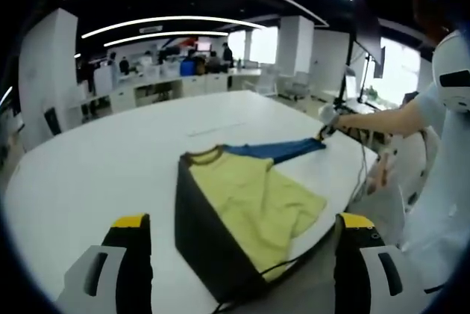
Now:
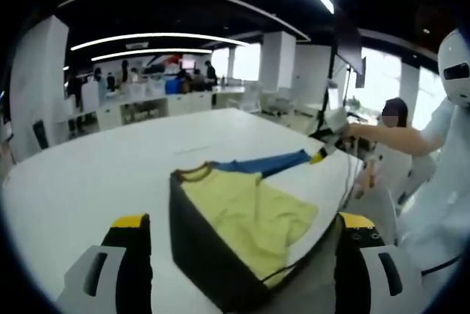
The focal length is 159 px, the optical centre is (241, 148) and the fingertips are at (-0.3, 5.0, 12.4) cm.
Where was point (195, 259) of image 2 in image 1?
[197, 246]
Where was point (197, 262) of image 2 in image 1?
[199, 249]
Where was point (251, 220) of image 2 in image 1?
[257, 209]
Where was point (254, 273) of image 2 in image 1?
[254, 265]
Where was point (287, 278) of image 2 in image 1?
[288, 272]
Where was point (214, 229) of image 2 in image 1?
[219, 216]
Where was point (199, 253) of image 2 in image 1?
[202, 241]
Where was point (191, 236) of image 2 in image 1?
[195, 223]
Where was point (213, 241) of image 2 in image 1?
[217, 228]
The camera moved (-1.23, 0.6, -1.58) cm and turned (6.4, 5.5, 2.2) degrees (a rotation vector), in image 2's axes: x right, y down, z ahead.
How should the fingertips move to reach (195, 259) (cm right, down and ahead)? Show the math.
Match in image 1: (197, 246)
Lens distortion: too large to triangulate
Depth by eye ≈ 24.1 cm
Right of the camera ≈ -8.9 cm
Down from the camera ≈ 21.3 cm
Offset = (right, down, depth) - fingertips = (-8.9, 21.3, 24.1) - (-0.3, 5.0, 12.4) = (-8.6, 16.3, 11.7) cm
Between the fingers? no
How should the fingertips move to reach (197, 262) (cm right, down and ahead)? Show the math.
Match in image 1: (199, 249)
Lens distortion: too large to triangulate
Depth by eye ≈ 23.6 cm
Right of the camera ≈ -8.3 cm
Down from the camera ≈ 21.6 cm
Offset = (right, down, depth) - fingertips = (-8.3, 21.6, 23.6) - (-0.3, 5.0, 12.4) = (-8.0, 16.6, 11.2) cm
Between the fingers? no
